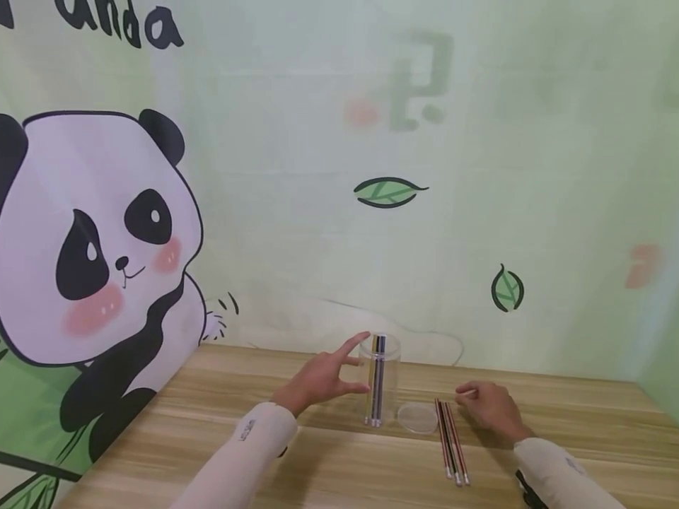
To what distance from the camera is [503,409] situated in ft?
2.024

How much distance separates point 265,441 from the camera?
43.9cm

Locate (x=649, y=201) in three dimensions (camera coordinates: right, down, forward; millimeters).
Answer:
(557, -106, 681)

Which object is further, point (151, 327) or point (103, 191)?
point (151, 327)

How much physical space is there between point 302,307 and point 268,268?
0.421ft

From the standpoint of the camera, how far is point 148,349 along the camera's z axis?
0.692 m

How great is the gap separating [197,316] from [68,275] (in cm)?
44.9

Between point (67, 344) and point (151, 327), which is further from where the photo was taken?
point (151, 327)

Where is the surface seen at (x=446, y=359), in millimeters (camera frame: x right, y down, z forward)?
(249, 274, 865)

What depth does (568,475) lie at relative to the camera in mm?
444

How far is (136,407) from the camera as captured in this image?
27.13 inches

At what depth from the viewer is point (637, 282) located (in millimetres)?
736

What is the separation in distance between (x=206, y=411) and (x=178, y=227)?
0.410m

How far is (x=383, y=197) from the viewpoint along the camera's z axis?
72.9cm

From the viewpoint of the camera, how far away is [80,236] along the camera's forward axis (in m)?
0.473

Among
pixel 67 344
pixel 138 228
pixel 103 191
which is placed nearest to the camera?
pixel 67 344

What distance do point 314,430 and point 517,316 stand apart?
0.495m

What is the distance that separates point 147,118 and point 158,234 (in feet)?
0.750

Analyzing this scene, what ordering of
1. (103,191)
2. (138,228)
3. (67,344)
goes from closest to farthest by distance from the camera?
(67,344) → (103,191) → (138,228)

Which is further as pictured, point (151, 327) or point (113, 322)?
point (151, 327)

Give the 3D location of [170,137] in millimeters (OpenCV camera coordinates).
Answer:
(-320, -246, 682)

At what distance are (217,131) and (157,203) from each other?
190mm

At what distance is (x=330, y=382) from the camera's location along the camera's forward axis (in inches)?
23.55
